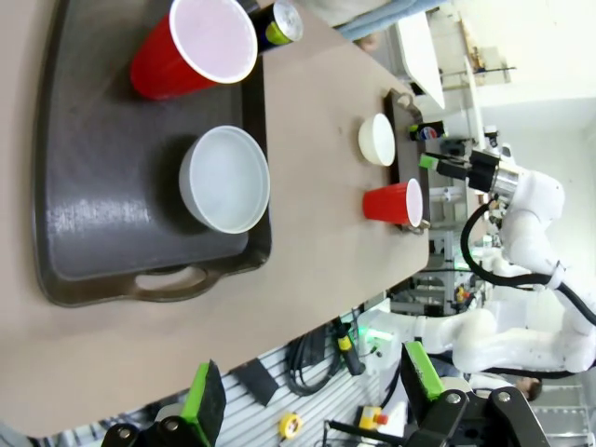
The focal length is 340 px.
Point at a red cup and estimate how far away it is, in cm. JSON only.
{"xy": [396, 204], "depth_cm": 62.9}
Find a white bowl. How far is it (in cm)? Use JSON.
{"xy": [224, 172], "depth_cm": 38.7}
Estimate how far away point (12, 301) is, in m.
0.212
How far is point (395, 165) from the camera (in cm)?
83.0
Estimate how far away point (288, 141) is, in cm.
51.6
